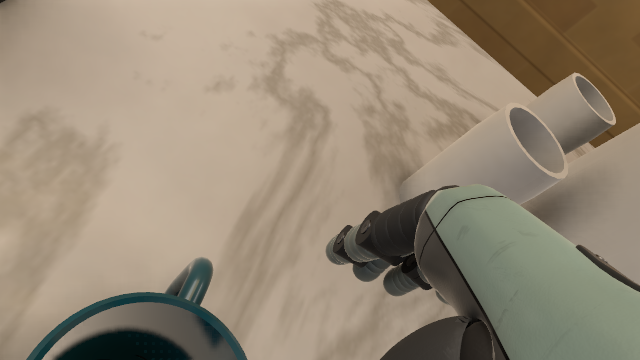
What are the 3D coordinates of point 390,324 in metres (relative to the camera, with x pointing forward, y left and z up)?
(0.366, -0.056, -0.115)

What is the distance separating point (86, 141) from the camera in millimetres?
302

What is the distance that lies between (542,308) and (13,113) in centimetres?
31.3

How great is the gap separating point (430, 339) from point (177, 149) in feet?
0.918

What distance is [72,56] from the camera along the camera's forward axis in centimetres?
32.9

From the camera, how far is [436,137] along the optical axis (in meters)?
0.554

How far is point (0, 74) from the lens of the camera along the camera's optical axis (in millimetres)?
293

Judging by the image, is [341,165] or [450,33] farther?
[450,33]

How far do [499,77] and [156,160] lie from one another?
2.055ft

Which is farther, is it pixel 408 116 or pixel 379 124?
pixel 408 116

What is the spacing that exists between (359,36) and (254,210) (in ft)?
1.046

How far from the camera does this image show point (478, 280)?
0.326ft

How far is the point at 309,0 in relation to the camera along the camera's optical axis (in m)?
0.551

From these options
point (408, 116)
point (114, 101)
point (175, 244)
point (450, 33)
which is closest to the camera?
point (175, 244)

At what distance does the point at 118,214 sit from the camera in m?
0.289

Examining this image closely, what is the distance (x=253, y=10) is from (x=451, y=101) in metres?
0.296

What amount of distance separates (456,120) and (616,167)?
236 mm

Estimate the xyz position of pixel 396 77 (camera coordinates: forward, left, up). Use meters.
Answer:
(0.574, -0.096, 0.128)

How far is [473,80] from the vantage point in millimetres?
701

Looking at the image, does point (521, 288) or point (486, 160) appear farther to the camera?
point (486, 160)

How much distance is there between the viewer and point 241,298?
1.006 feet

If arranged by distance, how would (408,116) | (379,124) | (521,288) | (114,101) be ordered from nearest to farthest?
1. (521,288)
2. (114,101)
3. (379,124)
4. (408,116)

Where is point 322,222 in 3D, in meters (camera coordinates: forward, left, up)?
(0.381, -0.002, -0.035)
